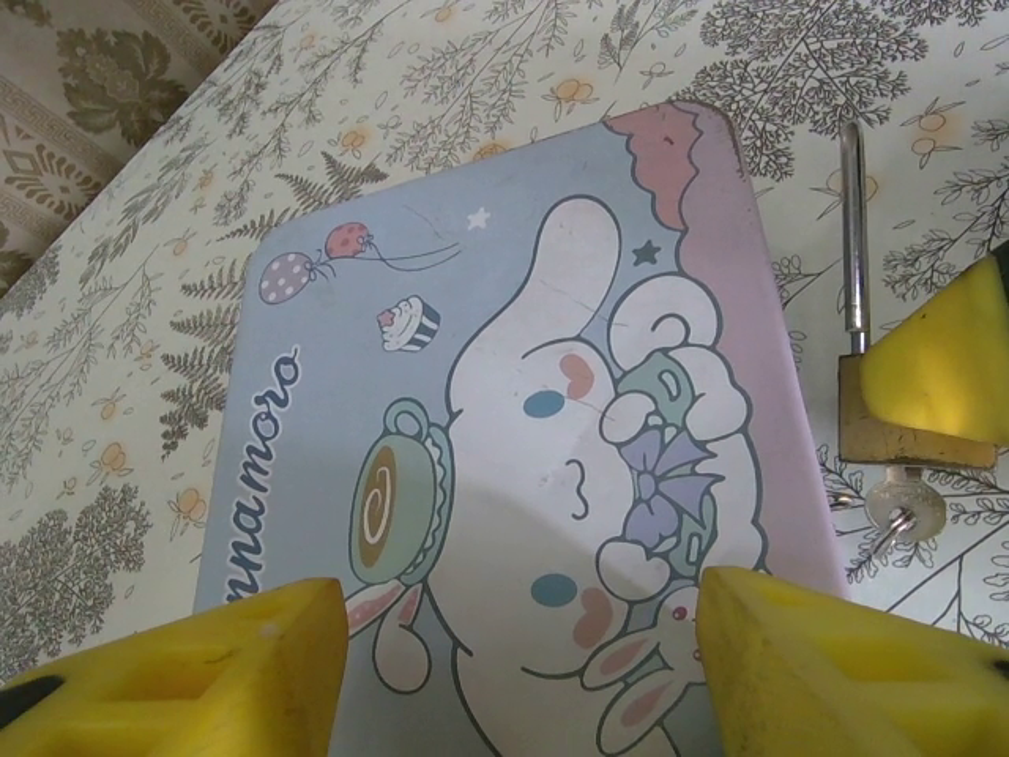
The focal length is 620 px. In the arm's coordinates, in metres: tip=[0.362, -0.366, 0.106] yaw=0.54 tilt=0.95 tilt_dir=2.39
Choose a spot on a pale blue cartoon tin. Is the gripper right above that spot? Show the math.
Pale blue cartoon tin: pixel (473, 395)
Where the gripper would land: (543, 609)
Error right in the picture ≈ -0.012 m
Error up in the picture ≈ 0.041 m
Picture right, in the arm's axes = (cos(yaw), sin(yaw)) = (cos(0.54), sin(0.54)) = (0.858, 0.514)
Picture up, in the arm's axes = (-sin(yaw), cos(yaw)) = (-0.514, 0.858)
Move = error right · picture right + error up · picture up = -0.012 · (0.858, 0.514) + 0.041 · (-0.514, 0.858) = (-0.031, 0.029) m
New position = tip + move = (0.362, -0.366) + (-0.031, 0.029) = (0.331, -0.337) m
Length of the move = √((-0.031)² + 0.029²) = 0.042 m
Lined up (within 0.02 m)? 0.042 ≥ 0.02, so no
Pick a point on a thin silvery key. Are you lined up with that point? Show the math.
Thin silvery key: pixel (897, 511)
Where the gripper would land: (543, 609)
Error right in the picture ≈ 0.070 m
Error up in the picture ≈ 0.026 m
Picture right, in the arm's axes = (cos(yaw), sin(yaw)) = (cos(0.54), sin(0.54)) = (0.858, 0.514)
Picture up, in the arm's axes = (-sin(yaw), cos(yaw)) = (-0.514, 0.858)
Move = error right · picture right + error up · picture up = 0.070 · (0.858, 0.514) + 0.026 · (-0.514, 0.858) = (0.047, 0.058) m
New position = tip + move = (0.362, -0.366) + (0.047, 0.058) = (0.409, -0.308) m
Length of the move = √(0.047² + 0.058²) = 0.075 m
Lined up (within 0.02 m)? 0.075 ≥ 0.02, so no
